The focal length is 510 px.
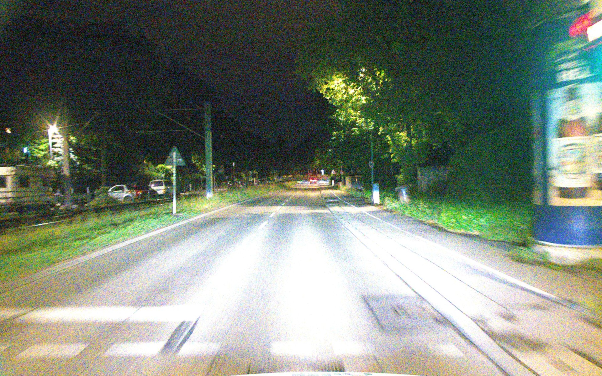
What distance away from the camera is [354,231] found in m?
15.2

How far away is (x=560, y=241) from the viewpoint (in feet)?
27.2

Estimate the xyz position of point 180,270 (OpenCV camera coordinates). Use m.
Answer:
(-2.17, 1.40, 8.73)

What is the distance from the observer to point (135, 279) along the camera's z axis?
7902 mm

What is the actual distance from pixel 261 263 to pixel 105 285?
9.33 feet

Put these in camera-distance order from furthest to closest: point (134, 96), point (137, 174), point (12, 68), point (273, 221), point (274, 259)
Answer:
1. point (137, 174)
2. point (12, 68)
3. point (134, 96)
4. point (273, 221)
5. point (274, 259)

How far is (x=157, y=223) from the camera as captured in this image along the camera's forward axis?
53.9 ft

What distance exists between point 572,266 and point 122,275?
7.13 m

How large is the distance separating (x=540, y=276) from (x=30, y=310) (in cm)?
672

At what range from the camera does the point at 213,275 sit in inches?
319

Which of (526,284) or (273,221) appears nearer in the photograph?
(526,284)

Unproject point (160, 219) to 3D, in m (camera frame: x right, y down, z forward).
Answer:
(-4.96, 1.13, 17.30)

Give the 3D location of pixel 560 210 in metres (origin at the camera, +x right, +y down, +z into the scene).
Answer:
(4.16, 0.39, 8.26)

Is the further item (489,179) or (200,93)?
(200,93)

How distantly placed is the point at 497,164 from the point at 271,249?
19.0 feet

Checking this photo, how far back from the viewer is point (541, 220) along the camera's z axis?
8669mm

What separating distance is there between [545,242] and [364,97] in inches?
851

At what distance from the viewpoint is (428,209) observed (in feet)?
58.7

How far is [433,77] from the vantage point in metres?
23.2

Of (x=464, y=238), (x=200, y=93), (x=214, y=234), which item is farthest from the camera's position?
(x=200, y=93)

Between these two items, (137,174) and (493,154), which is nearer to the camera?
(493,154)

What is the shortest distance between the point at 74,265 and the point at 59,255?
74cm

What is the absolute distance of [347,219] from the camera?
1896 centimetres
